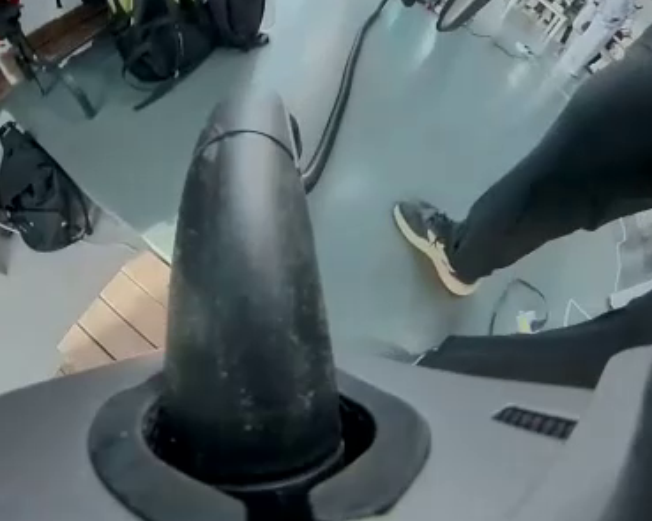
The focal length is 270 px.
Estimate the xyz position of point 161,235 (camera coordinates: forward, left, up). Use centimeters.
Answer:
(52.5, 36.7, 4.6)

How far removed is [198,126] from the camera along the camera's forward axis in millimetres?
633

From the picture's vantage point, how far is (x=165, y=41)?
0.50 meters

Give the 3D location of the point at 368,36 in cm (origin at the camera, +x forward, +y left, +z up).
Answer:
(105.6, -27.6, 106.5)

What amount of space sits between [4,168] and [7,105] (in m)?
0.33

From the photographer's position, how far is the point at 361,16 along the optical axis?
3.688ft

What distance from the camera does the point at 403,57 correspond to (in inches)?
42.35

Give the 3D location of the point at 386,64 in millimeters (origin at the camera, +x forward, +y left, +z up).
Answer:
(1003, -312, 832)

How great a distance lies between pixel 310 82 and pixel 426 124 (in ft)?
1.53

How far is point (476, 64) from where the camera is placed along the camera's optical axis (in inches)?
52.26

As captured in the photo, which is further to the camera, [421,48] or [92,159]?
[421,48]

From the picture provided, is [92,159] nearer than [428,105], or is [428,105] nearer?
[92,159]

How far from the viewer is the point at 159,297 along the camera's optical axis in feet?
1.92

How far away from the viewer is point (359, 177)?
0.76m

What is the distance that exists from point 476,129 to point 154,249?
1.28 meters

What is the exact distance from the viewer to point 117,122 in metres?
0.55

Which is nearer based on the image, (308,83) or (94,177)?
(94,177)

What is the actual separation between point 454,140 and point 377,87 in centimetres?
36.2

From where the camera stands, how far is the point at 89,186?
0.48 m

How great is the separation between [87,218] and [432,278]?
1.09 metres

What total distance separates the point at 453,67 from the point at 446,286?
47.54 inches
